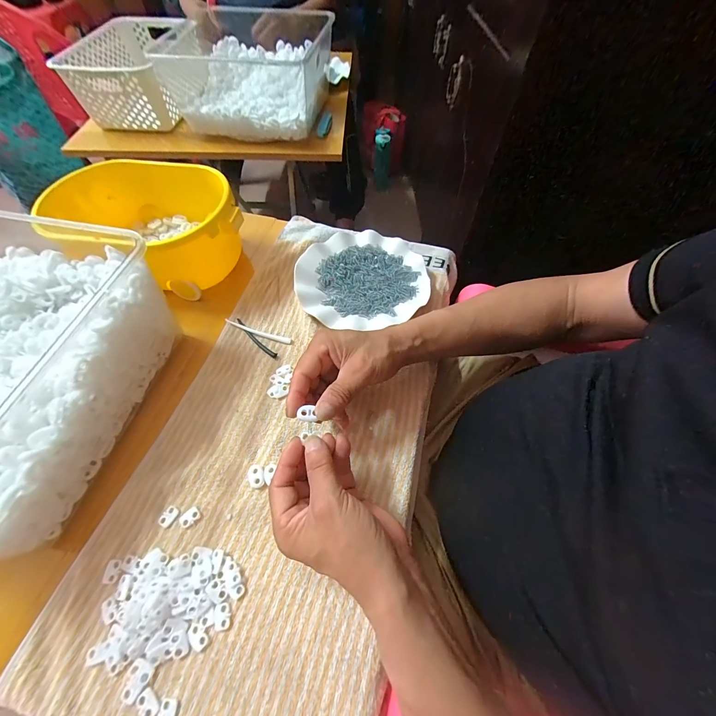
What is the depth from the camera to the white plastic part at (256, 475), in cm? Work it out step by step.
Edges: (256, 464), (256, 489)
True size across the view ≈ 2.5 cm
Size in the image = 489 − 464 = 25 px
Focal length ≈ 310 px
Distance from the camera = focal length × true size ÷ size in the image = 310 × 2.5 ÷ 25 = 31.0 cm
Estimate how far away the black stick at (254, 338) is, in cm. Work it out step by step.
Edges: (236, 320), (277, 358)
True size across the view ≈ 7.4 cm
Size in the image = √((277 − 236)² + (358 − 320)²) = 56 px
Distance from the camera = focal length × true size ÷ size in the image = 310 × 7.4 ÷ 56 = 41.0 cm
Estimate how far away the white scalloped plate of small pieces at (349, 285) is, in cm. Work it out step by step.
Edges: (293, 280), (430, 281)
True size across the view ≈ 19.5 cm
Size in the image = √((430 − 293)² + (281 − 280)²) = 137 px
Distance from the camera = focal length × true size ÷ size in the image = 310 × 19.5 ÷ 137 = 44.1 cm
